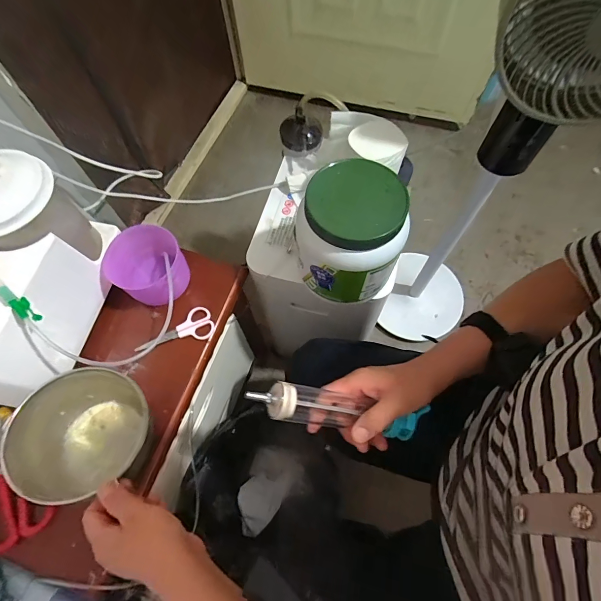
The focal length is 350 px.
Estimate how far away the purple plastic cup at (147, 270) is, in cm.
54.2
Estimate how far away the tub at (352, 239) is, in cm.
45.7
